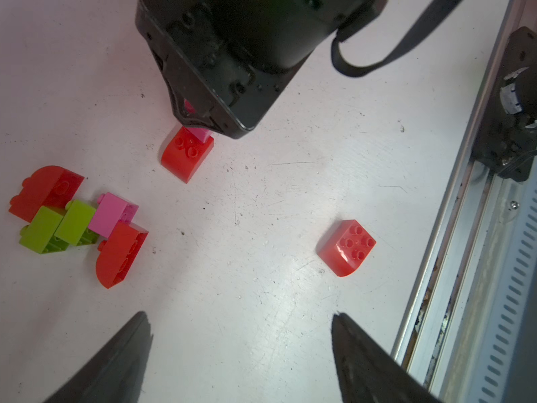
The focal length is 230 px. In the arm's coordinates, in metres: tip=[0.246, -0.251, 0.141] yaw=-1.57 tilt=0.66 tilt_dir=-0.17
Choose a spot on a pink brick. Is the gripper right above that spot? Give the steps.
Pink brick: pixel (114, 210)
Spot straight below the gripper: (220, 278)
Error right in the image ≈ -0.090 m
Error up in the image ≈ 0.057 m
Image right, in the arm's axes = (cos(yaw), sin(yaw)) = (cos(-1.57), sin(-1.57)) = (0.001, -1.000)
Image up, in the arm's axes = (-sin(yaw), cos(yaw)) = (1.000, 0.001)
Move = error right · image right + error up · image up = -0.090 · (0.001, -1.000) + 0.057 · (1.000, 0.001) = (0.057, 0.090) m
Goal = tip + move = (0.246, -0.251) + (0.057, 0.090) = (0.303, -0.161) m
Length of the move = √(0.057² + 0.090²) = 0.107 m
Lined up (within 0.02 m)? 0.107 ≥ 0.02, so no
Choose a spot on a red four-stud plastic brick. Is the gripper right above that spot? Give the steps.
Red four-stud plastic brick: pixel (345, 251)
Spot straight below the gripper: (220, 278)
Error right in the image ≈ 0.122 m
Error up in the image ≈ 0.024 m
Image right, in the arm's axes = (cos(yaw), sin(yaw)) = (cos(-1.57), sin(-1.57)) = (0.001, -1.000)
Image up, in the arm's axes = (-sin(yaw), cos(yaw)) = (1.000, 0.001)
Move = error right · image right + error up · image up = 0.122 · (0.001, -1.000) + 0.024 · (1.000, 0.001) = (0.024, -0.122) m
Goal = tip + move = (0.246, -0.251) + (0.024, -0.122) = (0.270, -0.373) m
Length of the move = √(0.024² + (-0.122)²) = 0.124 m
Lined up (within 0.02 m)? 0.124 ≥ 0.02, so no
